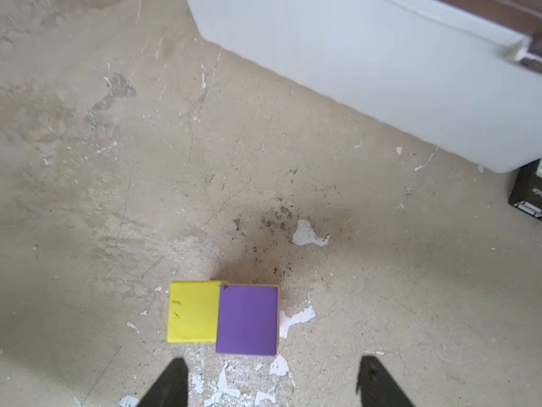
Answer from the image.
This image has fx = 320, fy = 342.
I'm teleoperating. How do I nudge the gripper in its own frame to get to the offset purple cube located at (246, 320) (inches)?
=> Left by 0.4 in / down by 1.3 in / forward by 2.0 in
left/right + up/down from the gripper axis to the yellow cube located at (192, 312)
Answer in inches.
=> Left by 1.6 in / down by 1.7 in
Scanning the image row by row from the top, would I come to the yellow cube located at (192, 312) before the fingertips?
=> Yes
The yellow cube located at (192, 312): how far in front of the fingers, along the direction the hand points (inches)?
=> 2.5 in
